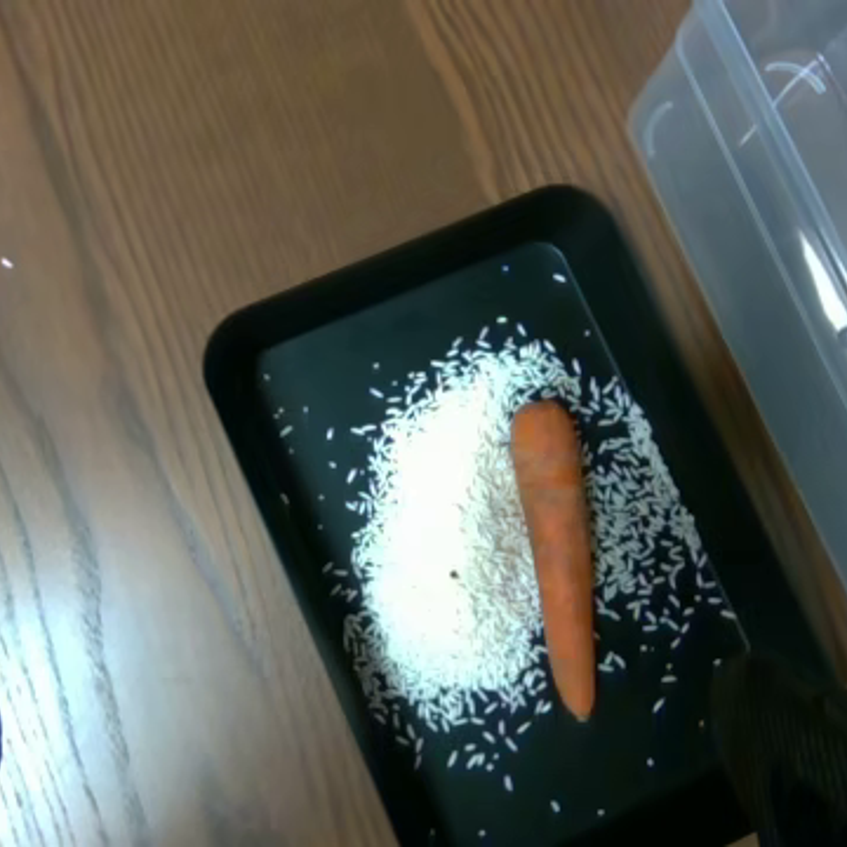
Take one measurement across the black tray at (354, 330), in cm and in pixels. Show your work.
Physical span ≈ 20.1 cm
Edge pixels: (319, 647), (732, 470)
Span in pixels = √((732 − 319)² + (647 − 470)²) = 449 px
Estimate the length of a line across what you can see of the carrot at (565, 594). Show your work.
Physical span ≈ 13.8 cm
Edge pixels: (540, 403), (582, 718)
Span in pixels = √((582 − 540)² + (718 − 403)²) = 318 px
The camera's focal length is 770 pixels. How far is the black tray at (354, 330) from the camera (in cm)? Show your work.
Distance = focal length × physical span ÷ span in pixels = 770 × 20.1 ÷ 449 = 34.5 cm
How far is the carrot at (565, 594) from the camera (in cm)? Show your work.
Distance = focal length × physical span ÷ span in pixels = 770 × 13.8 ÷ 318 = 33.4 cm
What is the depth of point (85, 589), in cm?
33.6
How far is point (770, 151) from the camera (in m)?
0.277
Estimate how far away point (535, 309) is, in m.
0.359
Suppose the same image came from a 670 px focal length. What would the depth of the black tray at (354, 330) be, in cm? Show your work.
Distance = focal length × physical span ÷ span in pixels = 670 × 20.1 ÷ 449 = 30.0 cm
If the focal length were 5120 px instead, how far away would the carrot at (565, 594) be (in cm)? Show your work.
Distance = focal length × physical span ÷ span in pixels = 5120 × 13.8 ÷ 318 = 222.2 cm
